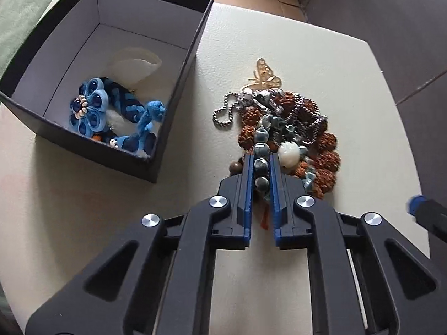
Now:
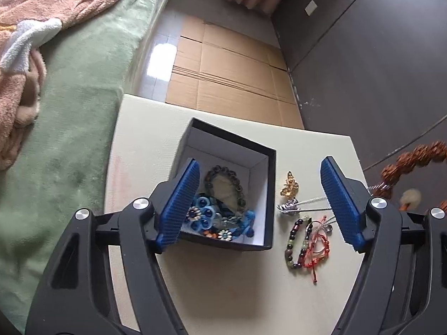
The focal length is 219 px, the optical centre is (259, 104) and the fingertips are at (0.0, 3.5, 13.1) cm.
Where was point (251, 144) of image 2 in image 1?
out of view
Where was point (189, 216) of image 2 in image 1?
[75, 111]
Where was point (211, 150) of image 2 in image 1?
[136, 26]
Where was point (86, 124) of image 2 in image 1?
[17, 27]
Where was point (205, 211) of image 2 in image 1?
[93, 99]
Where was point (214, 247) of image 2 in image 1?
[97, 163]
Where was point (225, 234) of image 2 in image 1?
[117, 141]
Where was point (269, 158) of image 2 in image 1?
[203, 16]
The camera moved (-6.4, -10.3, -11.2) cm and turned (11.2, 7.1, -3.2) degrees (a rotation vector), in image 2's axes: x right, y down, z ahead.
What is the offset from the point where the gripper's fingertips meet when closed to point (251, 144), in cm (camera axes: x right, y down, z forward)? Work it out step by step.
In image 1: out of view, so can't triangulate
Estimated depth ≈ 24.8 cm
Right of the camera = (x - centre x) * depth / focal length = (251 - 259) * 24.8 / 219 = -0.9 cm
Down from the camera = (y - centre y) * depth / focal length = (144 - 104) * 24.8 / 219 = 4.5 cm
From the fingertips = (right, down, depth) - fingertips = (-0.9, 4.5, 24.8) - (0.0, 3.5, 13.1) = (-0.9, 1.0, 11.7) cm
Would closing now pinch that exact spot? no
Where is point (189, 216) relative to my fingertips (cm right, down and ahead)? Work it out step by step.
In image 1: (75, 111)
Lens distortion: too large to triangulate
Estimated depth ≈ 19.8 cm
Right of the camera ≈ -7.2 cm
Down from the camera ≈ 11.7 cm
From the fingertips = (right, down, depth) - fingertips = (-7.2, 11.7, 19.8) - (0.0, 3.5, 13.1) = (-7.2, 8.2, 6.7) cm
Would closing now pinch that exact spot? no
